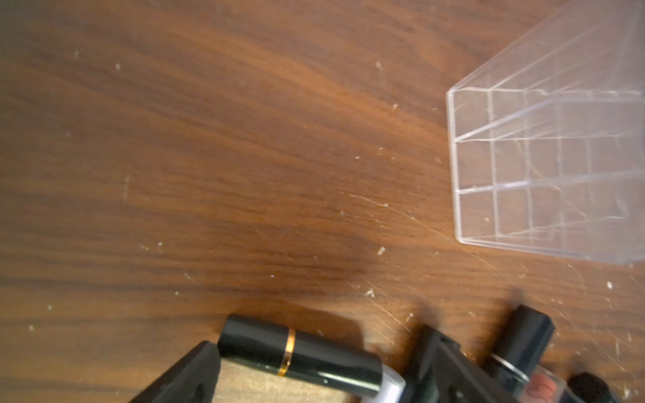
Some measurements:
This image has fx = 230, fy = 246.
The black gold-banded lipstick at (265, 346) — how far ahead of the fingertips along the approach axis in millimetres?
Answer: 5 millimeters
Check: the black gold-banded lipstick at (265, 346) lies to the left of the end effector?
A: Yes B: No
Answer: A: Yes
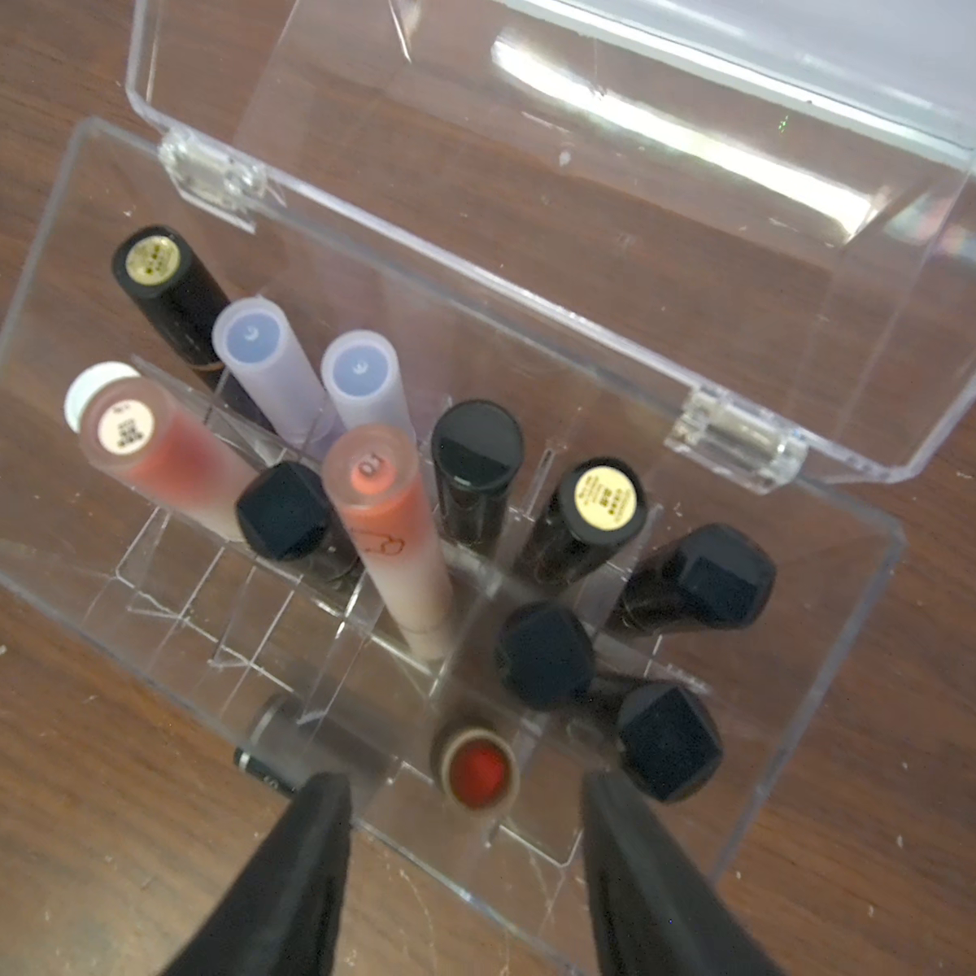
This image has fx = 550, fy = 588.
The organizer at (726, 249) — how far ahead of the fingertips along the approach axis?
A: 139 millimeters B: 282 millimeters C: 97 millimeters D: 198 millimeters
Answer: D: 198 millimeters
Check: the organizer lies to the left of the end effector?
A: Yes B: No
Answer: B: No
